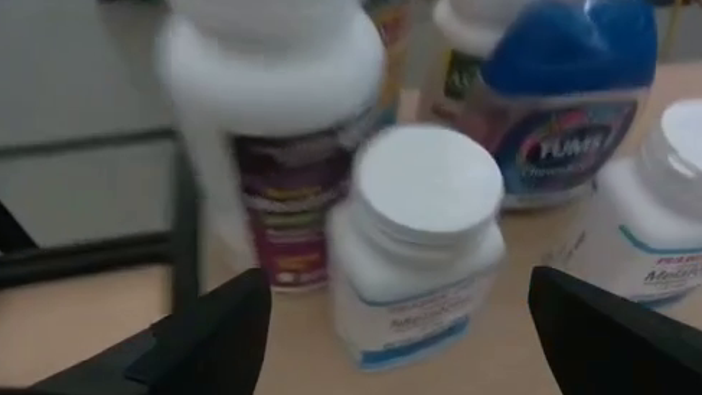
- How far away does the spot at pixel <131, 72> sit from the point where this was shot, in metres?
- Close to 1.90 m.
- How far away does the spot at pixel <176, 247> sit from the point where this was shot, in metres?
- Close to 0.17 m.
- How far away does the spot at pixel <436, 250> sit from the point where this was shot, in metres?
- Close to 0.12 m.
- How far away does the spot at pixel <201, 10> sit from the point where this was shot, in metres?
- Close to 0.11 m.
